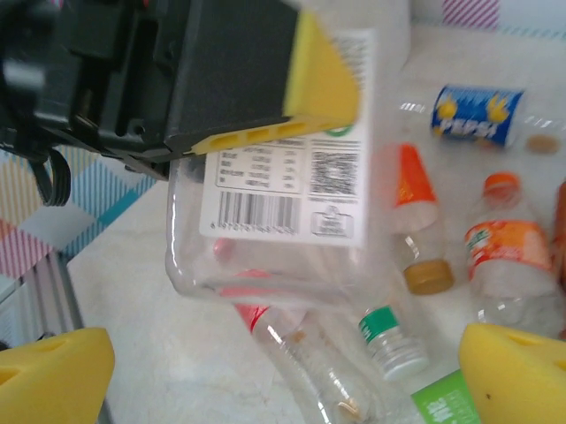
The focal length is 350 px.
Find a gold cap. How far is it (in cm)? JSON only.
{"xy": [429, 277], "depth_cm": 29.1}
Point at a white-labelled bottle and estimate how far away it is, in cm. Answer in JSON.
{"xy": [516, 291], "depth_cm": 24.9}
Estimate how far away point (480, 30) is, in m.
0.500
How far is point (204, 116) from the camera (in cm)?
10.1
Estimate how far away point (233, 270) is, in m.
0.126
